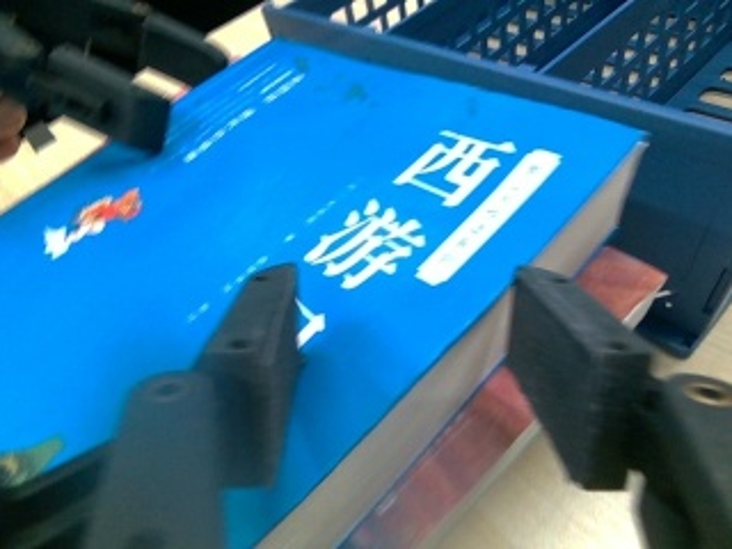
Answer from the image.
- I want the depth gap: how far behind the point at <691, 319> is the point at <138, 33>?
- 3 cm
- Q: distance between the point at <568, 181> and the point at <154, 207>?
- 13 cm
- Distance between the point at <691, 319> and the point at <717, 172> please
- 7 cm
